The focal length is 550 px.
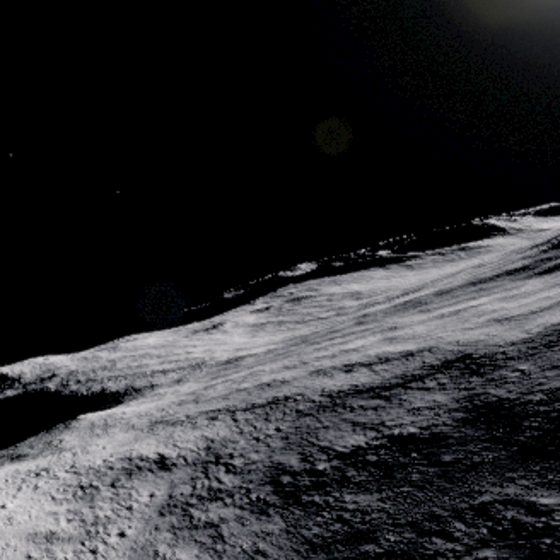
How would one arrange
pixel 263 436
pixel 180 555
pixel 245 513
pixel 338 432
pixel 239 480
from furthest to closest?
pixel 263 436, pixel 338 432, pixel 239 480, pixel 245 513, pixel 180 555

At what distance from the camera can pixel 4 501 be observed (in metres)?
69.0

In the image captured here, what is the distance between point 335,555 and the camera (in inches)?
1774

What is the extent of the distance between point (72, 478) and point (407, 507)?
4716 centimetres

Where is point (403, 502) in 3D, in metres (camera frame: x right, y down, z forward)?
(10.03, 17.91, 48.30)

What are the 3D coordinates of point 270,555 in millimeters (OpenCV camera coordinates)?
(-927, 21994, 47890)

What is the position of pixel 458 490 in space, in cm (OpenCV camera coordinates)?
(1406, 1637, 4677)

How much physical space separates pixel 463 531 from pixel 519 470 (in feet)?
25.2

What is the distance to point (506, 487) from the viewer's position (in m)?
44.5

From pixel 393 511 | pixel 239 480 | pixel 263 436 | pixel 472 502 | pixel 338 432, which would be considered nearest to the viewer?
pixel 472 502

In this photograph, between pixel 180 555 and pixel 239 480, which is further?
pixel 239 480

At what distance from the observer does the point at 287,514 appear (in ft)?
174

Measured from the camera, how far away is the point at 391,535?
4474cm

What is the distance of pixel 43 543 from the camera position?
5727 centimetres

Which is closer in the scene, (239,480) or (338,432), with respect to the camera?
(239,480)

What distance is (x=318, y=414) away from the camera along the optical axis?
7630cm

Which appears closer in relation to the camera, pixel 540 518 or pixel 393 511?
pixel 540 518

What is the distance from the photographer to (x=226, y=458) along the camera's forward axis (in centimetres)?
7032

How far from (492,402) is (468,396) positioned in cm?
417

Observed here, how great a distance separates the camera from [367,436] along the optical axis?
6392cm

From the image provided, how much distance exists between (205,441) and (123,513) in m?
18.4

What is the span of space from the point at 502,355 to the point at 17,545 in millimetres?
58917

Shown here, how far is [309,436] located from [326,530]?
20806 millimetres
